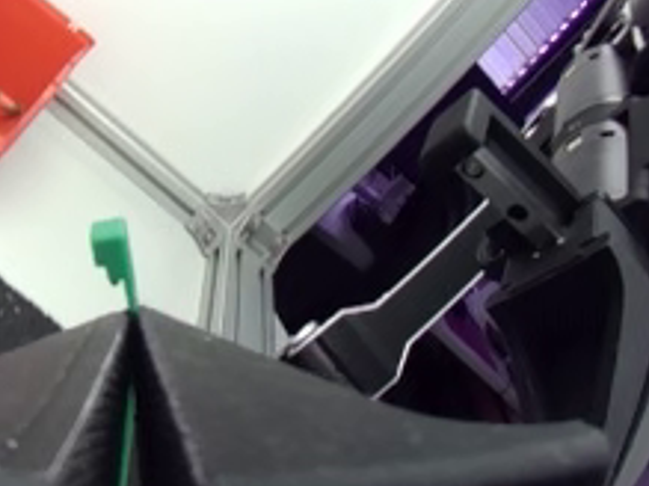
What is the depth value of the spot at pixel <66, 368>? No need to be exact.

Its depth is about 7 cm.

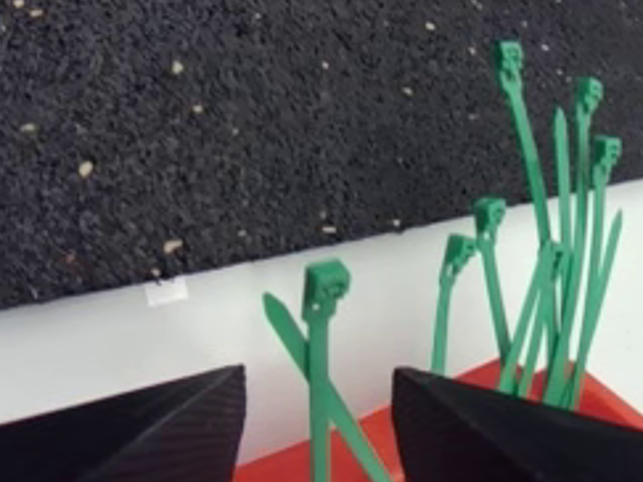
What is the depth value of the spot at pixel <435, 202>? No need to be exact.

Its depth is about 24 cm.

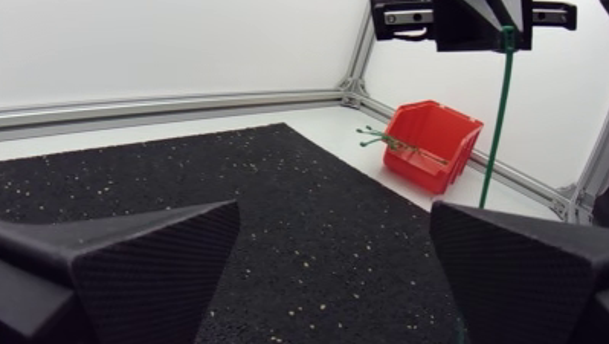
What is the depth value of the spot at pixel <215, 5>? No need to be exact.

Its depth is about 59 cm.

